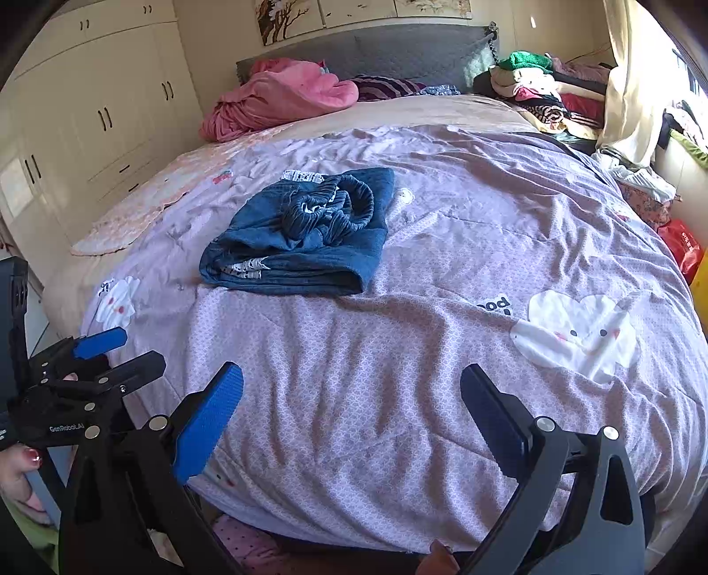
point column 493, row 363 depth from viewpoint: 6.5 inches.
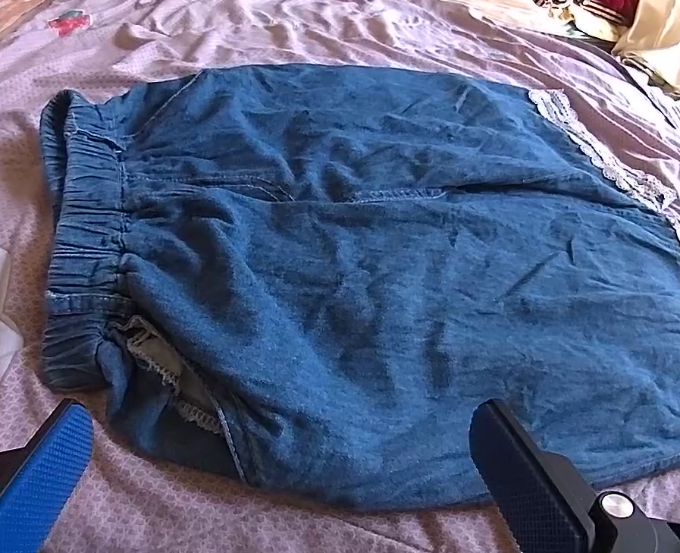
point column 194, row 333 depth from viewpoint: 6.6 inches.
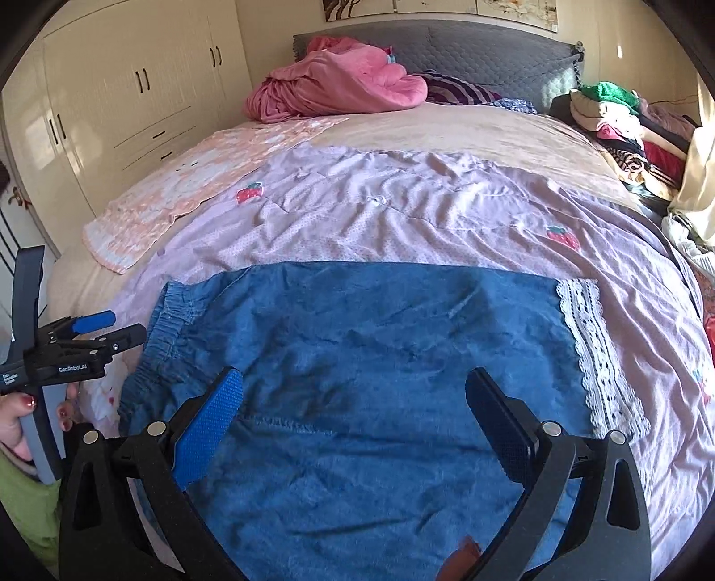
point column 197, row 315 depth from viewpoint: 10.7 inches.
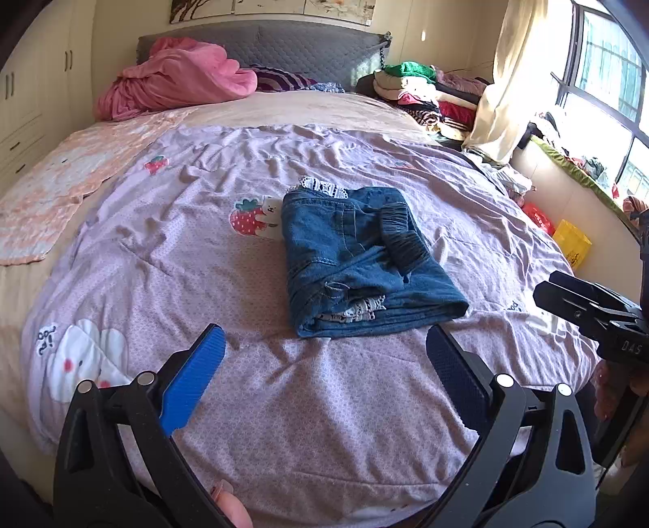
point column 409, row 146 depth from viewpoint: 25.4 inches.
